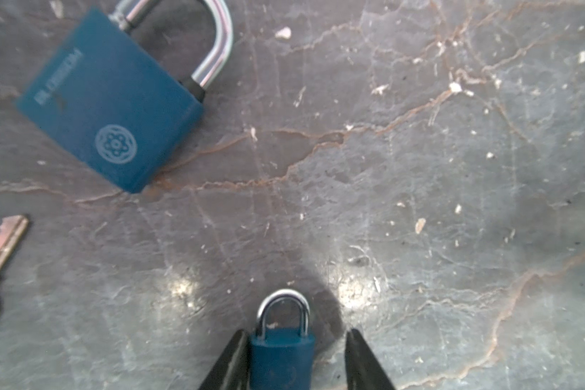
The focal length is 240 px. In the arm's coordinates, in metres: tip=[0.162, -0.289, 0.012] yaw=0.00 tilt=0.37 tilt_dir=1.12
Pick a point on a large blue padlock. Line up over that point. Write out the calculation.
Large blue padlock: pixel (111, 108)
Going straight down, the gripper lands at: (293, 346)
Gap right in the picture ≈ -0.054 m
Gap up in the picture ≈ 0.080 m
Picture right, in the arm's axes = (cos(yaw), sin(yaw)) = (cos(0.00), sin(0.00)) = (1.000, 0.000)
Picture up, in the arm's axes = (-sin(yaw), cos(yaw)) = (0.000, 1.000)
Move = gap right * picture right + gap up * picture up = -0.054 * (1.000, 0.000) + 0.080 * (0.000, 1.000) = (-0.054, 0.080) m
Target = tip + move = (0.162, -0.289) + (-0.054, 0.080) = (0.108, -0.209) m
Distance to move = sqrt((-0.054)^2 + 0.080^2) = 0.097 m
Lined up before moving (within 0.02 m)? 0.097 >= 0.02, so no
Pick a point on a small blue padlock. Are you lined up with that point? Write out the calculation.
Small blue padlock: pixel (281, 366)
Going straight down, the gripper lands at: (293, 346)
Gap right in the picture ≈ -0.006 m
Gap up in the picture ≈ -0.002 m
Picture right, in the arm's axes = (cos(yaw), sin(yaw)) = (cos(0.00), sin(0.00)) = (1.000, 0.000)
Picture up, in the arm's axes = (-sin(yaw), cos(yaw)) = (0.000, 1.000)
Move = gap right * picture right + gap up * picture up = -0.006 * (1.000, 0.000) + (-0.002) * (0.000, 1.000) = (-0.006, -0.002) m
Target = tip + move = (0.162, -0.289) + (-0.006, -0.002) = (0.156, -0.291) m
Distance to move = sqrt((-0.006)^2 + (-0.002)^2) = 0.006 m
Lined up (within 0.02 m)? 0.006 < 0.02, so yes
